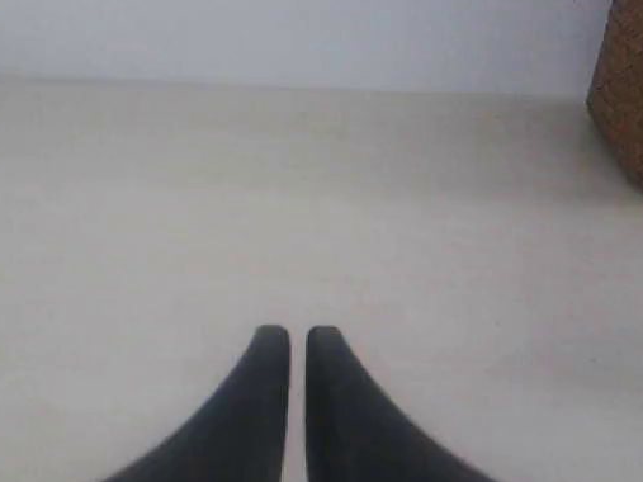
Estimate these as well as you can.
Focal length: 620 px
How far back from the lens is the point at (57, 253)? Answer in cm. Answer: 43.5 centimeters
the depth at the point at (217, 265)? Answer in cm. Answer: 42.4 centimeters
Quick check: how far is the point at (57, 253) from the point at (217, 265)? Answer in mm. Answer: 115 millimeters
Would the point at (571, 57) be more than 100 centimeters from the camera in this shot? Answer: no
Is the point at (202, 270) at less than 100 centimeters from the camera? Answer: yes
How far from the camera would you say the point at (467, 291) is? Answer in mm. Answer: 401 millimeters
